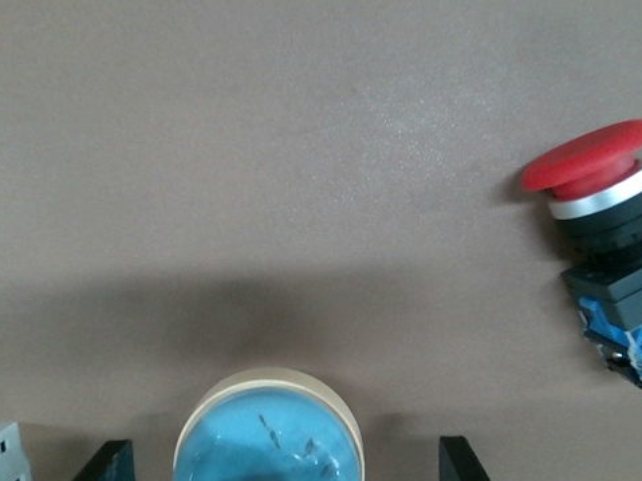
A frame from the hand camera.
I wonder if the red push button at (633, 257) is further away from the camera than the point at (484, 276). No
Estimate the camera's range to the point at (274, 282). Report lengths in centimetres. It's about 17.7 cm away.
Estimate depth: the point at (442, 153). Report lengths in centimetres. I'd say 17.4 cm.
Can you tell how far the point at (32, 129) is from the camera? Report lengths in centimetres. About 17.4 cm from the camera.
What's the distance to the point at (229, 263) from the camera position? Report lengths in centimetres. 17.6 cm or so.
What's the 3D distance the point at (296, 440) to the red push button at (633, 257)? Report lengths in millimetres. Roughly 111 mm.
